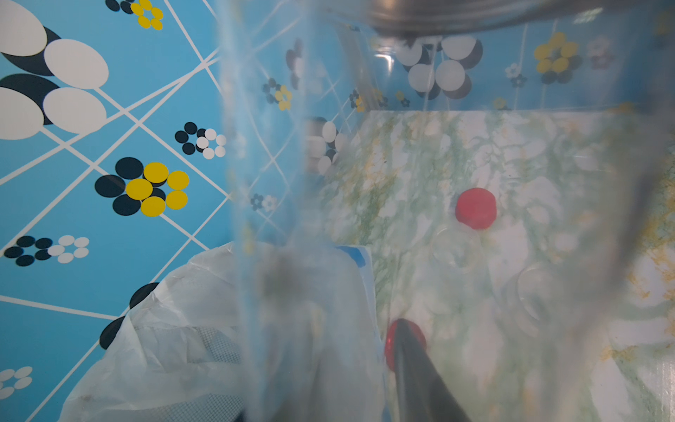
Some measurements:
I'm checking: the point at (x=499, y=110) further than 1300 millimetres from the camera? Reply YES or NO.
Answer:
NO.
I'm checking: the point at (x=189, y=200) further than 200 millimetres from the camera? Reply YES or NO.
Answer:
YES.
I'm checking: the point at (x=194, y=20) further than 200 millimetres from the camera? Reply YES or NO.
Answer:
YES.
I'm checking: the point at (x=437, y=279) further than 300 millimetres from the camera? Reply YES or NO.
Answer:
YES.
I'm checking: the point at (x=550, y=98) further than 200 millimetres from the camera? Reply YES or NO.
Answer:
YES.
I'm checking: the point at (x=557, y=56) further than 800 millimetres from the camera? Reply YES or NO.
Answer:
NO.
